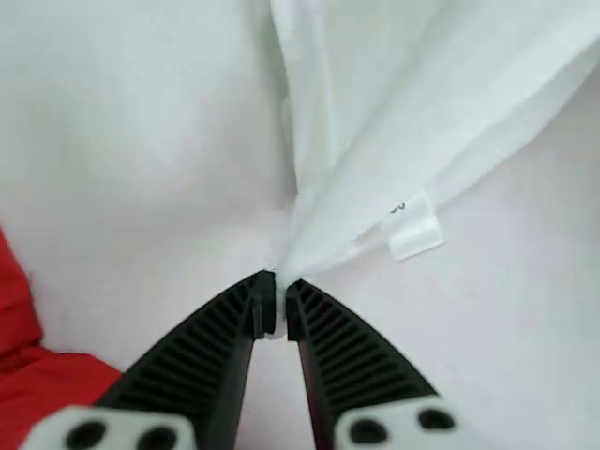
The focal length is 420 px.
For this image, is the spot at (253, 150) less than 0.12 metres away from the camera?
no
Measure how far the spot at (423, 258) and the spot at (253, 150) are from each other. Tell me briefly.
Around 0.098 metres, point to point.
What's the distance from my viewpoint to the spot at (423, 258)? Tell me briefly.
0.204 metres or so.
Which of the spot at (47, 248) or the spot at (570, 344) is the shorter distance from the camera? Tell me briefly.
Going with the spot at (570, 344).
